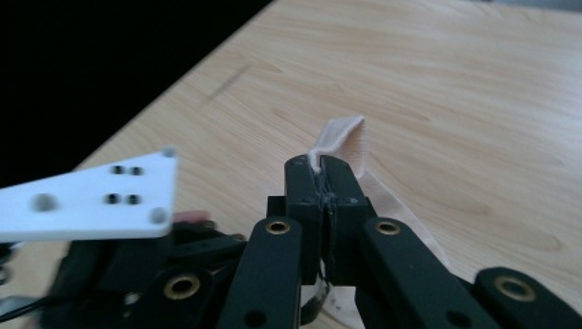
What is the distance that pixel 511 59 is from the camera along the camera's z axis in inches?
10.80

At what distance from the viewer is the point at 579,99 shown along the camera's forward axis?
0.771ft

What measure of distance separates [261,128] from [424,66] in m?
0.17

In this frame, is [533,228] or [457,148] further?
[457,148]

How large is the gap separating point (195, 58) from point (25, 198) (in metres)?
0.49

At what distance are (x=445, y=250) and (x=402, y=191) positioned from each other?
5.1 cm

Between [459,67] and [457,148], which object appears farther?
[459,67]

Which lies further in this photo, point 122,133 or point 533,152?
point 122,133

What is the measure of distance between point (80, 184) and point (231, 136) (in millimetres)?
210

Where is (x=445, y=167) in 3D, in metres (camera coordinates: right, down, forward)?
(0.120, 0.003, 0.231)

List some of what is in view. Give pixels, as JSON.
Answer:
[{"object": "cloth", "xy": [341, 137]}]

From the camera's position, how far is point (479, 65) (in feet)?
0.92

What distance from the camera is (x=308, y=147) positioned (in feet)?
0.91

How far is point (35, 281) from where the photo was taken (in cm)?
25.4

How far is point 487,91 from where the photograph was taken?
0.26 metres

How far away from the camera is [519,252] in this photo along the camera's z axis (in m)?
0.19

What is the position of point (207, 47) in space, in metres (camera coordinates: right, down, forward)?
(-0.153, -0.217, 0.551)

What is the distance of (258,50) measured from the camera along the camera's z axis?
1.264 ft
